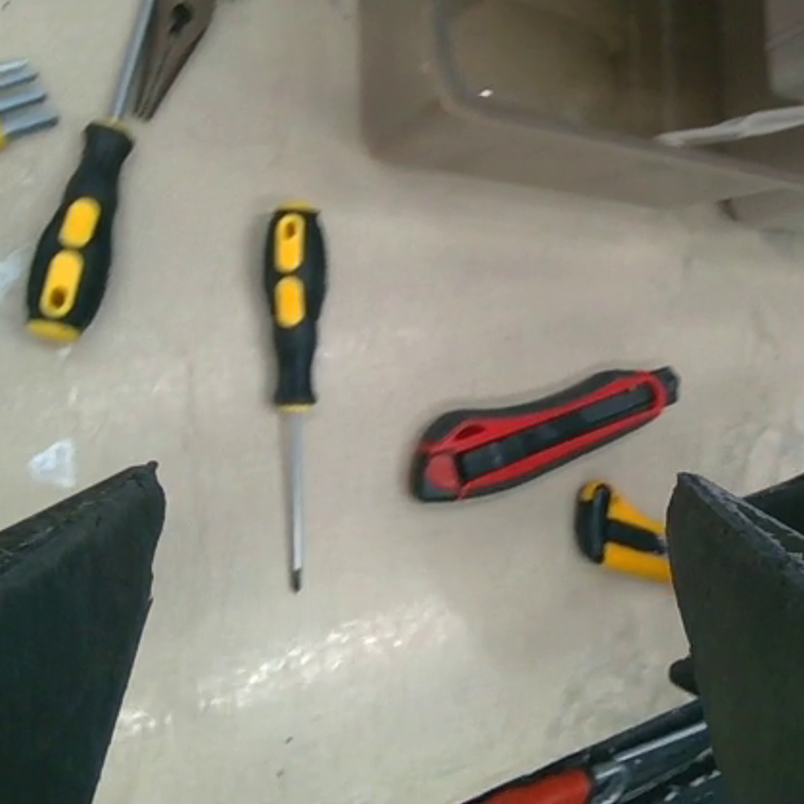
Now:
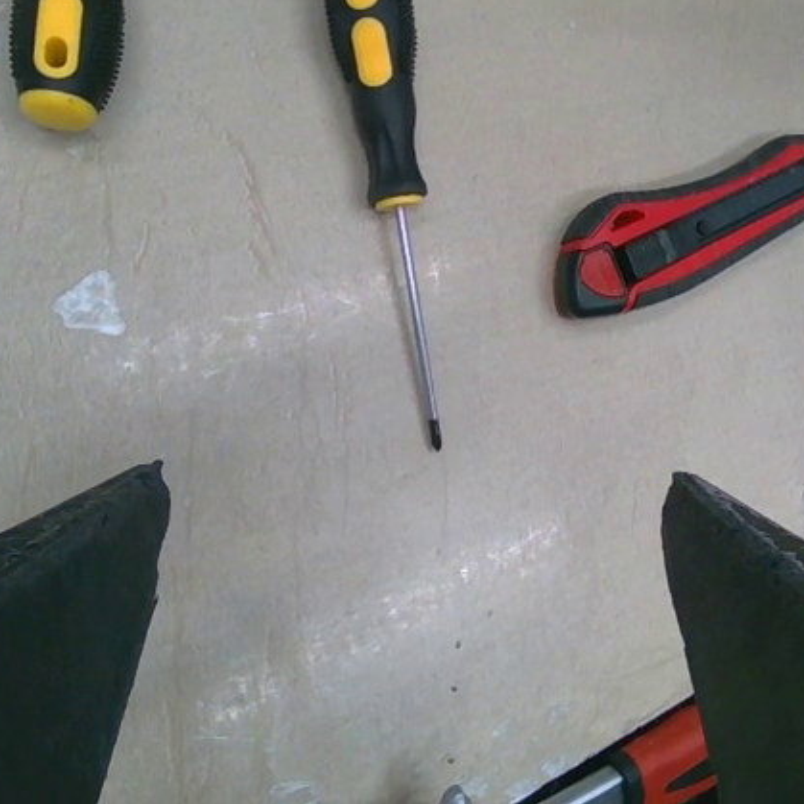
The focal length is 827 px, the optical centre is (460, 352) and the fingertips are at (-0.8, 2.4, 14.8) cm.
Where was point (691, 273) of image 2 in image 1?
[518, 475]
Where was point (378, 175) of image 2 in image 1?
[282, 386]
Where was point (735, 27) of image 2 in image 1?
[594, 277]
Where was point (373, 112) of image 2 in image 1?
[285, 343]
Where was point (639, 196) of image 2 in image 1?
[484, 413]
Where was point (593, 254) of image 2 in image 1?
[439, 456]
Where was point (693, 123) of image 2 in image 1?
[544, 351]
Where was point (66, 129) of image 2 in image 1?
[57, 339]
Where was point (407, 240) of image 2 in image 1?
[298, 434]
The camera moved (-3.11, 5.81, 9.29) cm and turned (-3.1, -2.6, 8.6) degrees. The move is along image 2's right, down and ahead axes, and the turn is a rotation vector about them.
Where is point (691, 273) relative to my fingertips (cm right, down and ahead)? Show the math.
Same point in image 1: (518, 475)
Lens distortion: small
Without the rotation = (518, 475) rotated by (3.1, 2.6, -8.6) degrees = (570, 417)
Disparity in y = 417 - 273 = 144 px
Pixels from centre = 417 - 352 = 65 px
Depth = (focal length * move down - pixels from centre * move ahead) / disparity = (827 * 5.81 - 65 * 9.29) / 144 = (4804.87 - 603.85) / 144 = 4201.02 / 144 = 29.2 cm
Right of the camera = (x - centre x) * depth / focal length = (691 - 460) * 29.2 / 827 = 8.2 cm
Down from the camera = (y - centre y) * depth / focal length = (273 - 352) * 29.2 / 827 = -2.8 cm
Offset = (right, down, depth) - fingertips = (8.2, -2.8, 29.2) - (-0.8, 2.4, 14.8) = (9.0, -5.2, 14.4) cm
If I closed now, would that point be between the fingertips? no
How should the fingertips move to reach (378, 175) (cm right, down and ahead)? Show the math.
Same point in image 1: (282, 386)
Lens distortion: small
Without the rotation = (282, 386) rotated by (3.1, 2.6, -8.6) degrees = (325, 364)
Disparity in y = 364 - 175 = 189 px
Pixels from centre = 364 - 352 = 12 px
Depth = (focal length * move down - pixels from centre * move ahead) / disparity = (827 * 5.81 - 12 * 9.29) / 189 = (4804.87 - 111.48) / 189 = 4693.39 / 189 = 24.8 cm
Right of the camera = (x - centre x) * depth / focal length = (378 - 460) * 24.8 / 827 = -2.5 cm
Down from the camera = (y - centre y) * depth / focal length = (175 - 352) * 24.8 / 827 = -5.3 cm
Offset = (right, down, depth) - fingertips = (-2.5, -5.3, 24.8) - (-0.8, 2.4, 14.8) = (-1.7, -7.7, 10.0) cm
If I closed now, would that point be between the fingertips? no
